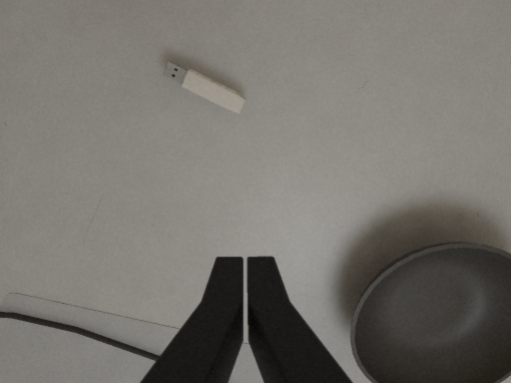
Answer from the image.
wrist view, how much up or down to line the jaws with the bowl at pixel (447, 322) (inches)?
4.7 inches down.
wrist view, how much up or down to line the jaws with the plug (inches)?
1.8 inches up.
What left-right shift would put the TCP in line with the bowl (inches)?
5.8 inches right.
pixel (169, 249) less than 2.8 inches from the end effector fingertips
No.
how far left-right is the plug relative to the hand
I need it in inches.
0.9 inches left.
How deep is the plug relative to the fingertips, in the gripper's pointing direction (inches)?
About 4.6 inches.
